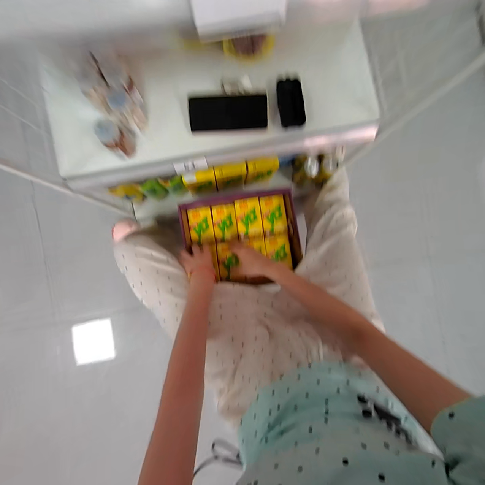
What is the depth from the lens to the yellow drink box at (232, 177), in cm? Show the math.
Edges: (215, 178), (246, 172)
Real size parallel to the image plane ≈ 10.2 cm
Size in pixels = √((246 - 215)² + (178 - 172)²) = 32 px
Focal length ≈ 240 px
Distance = focal length · real size / size in pixels = 240 · 10.2 / 32 = 76.5 cm
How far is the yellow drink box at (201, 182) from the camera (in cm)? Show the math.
Edges: (184, 185), (215, 178)
Real size parallel to the image plane ≈ 10.0 cm
Size in pixels = √((215 - 184)² + (185 - 178)²) = 32 px
Distance = focal length · real size / size in pixels = 240 · 10.0 / 32 = 75.0 cm
